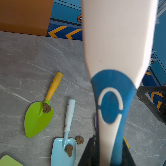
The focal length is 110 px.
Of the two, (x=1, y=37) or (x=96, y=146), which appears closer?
(x=96, y=146)

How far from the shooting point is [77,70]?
20.52 inches

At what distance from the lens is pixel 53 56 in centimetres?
50.5

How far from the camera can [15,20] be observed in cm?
46.4

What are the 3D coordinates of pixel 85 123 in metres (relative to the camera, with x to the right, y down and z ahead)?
(0.013, 0.141, 0.424)

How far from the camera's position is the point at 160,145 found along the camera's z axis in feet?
1.71

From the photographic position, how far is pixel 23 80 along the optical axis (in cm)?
41.4

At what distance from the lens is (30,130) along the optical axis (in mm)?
346

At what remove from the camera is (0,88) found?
1.246ft

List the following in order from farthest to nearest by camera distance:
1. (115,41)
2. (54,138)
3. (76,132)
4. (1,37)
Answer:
(1,37) → (76,132) → (54,138) → (115,41)

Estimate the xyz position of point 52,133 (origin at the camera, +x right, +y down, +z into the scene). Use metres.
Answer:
(-0.088, 0.144, 0.372)

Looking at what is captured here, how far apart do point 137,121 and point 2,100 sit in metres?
0.55

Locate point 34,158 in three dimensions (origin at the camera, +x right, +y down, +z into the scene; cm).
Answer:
(-12.2, 18.8, 33.2)

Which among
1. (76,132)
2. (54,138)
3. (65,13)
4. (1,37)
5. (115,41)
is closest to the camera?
(115,41)

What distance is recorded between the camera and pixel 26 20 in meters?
0.47

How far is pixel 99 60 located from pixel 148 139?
62.3 cm

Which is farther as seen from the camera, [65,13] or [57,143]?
[65,13]

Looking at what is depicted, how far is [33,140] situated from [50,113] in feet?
0.25

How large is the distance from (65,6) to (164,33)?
0.60 meters

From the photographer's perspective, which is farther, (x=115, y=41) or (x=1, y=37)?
(x=1, y=37)

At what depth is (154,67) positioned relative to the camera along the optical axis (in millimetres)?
687

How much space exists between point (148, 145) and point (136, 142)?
84mm

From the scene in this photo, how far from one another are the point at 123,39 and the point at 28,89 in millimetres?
410
